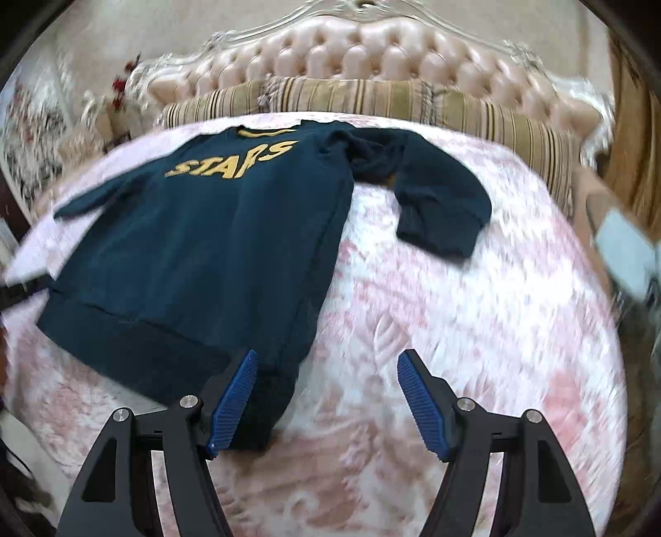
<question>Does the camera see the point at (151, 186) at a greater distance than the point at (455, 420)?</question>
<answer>Yes</answer>
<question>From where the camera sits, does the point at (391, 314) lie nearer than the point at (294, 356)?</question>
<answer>No</answer>
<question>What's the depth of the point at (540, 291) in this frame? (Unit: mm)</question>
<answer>178 mm</answer>
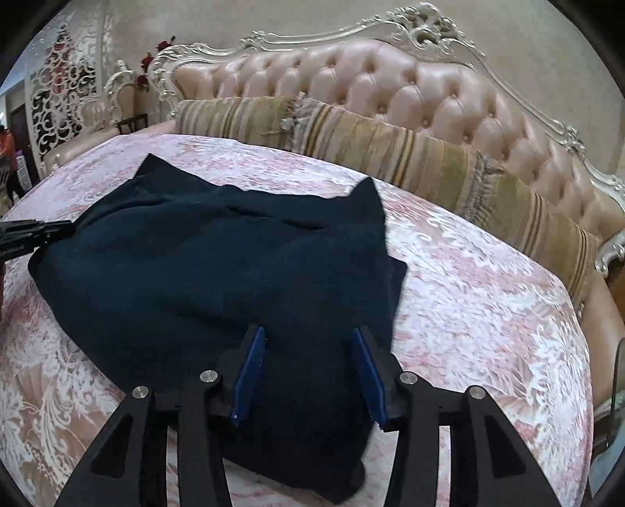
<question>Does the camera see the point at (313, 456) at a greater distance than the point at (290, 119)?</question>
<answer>No</answer>
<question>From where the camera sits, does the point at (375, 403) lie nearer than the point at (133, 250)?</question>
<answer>Yes</answer>
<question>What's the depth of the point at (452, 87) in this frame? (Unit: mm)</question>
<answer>474 mm</answer>
